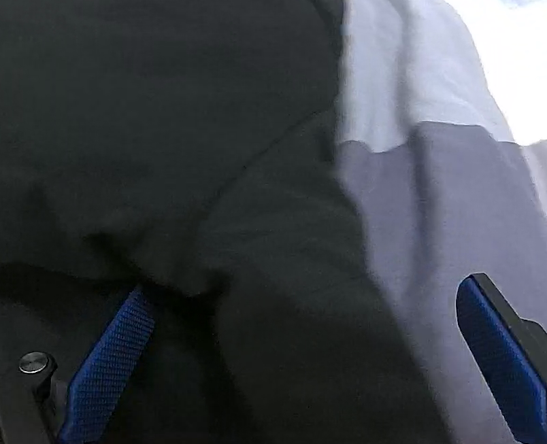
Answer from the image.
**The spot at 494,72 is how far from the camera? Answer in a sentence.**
The distance from the camera to the spot at 494,72 is 22.7 cm.

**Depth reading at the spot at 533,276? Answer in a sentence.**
The spot at 533,276 appears at a camera distance of 14.9 cm.

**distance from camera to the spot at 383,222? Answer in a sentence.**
The z-distance from the camera to the spot at 383,222 is 17.5 cm.

